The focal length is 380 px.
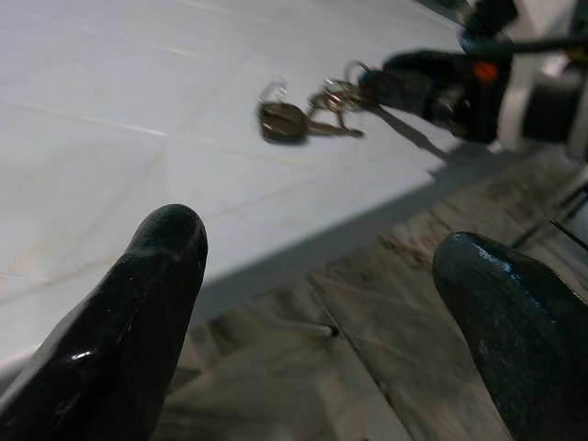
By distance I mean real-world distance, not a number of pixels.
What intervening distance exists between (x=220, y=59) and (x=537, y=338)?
0.305 m

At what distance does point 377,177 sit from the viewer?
9.31 inches

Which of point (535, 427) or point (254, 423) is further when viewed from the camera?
point (254, 423)

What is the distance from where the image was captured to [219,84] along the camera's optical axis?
0.911ft

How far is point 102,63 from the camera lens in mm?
266

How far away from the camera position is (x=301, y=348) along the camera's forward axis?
0.906 metres

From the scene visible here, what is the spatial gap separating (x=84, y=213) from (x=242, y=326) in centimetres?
78.2

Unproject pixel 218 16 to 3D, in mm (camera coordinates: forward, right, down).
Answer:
(368, -80, -203)

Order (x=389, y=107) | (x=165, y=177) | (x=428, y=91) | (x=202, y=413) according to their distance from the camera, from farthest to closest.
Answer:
(x=202, y=413)
(x=389, y=107)
(x=428, y=91)
(x=165, y=177)

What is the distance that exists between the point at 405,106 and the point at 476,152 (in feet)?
0.214

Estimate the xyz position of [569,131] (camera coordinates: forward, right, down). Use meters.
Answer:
(0.208, 0.151, -0.050)

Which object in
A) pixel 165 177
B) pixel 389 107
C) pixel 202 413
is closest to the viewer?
pixel 165 177

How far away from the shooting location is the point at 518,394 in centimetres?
6.9

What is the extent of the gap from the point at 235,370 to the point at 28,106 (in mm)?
759

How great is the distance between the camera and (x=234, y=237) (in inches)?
7.21

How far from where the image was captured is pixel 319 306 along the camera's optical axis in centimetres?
97.9

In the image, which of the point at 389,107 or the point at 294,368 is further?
the point at 294,368

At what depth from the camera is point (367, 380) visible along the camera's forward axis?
0.893 metres

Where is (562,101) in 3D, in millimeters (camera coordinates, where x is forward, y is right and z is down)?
(203, 145, -66)

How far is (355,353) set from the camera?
925 mm

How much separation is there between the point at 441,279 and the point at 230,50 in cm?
29.4

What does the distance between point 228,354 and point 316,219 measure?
29.93 inches

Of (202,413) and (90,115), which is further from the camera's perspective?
(202,413)
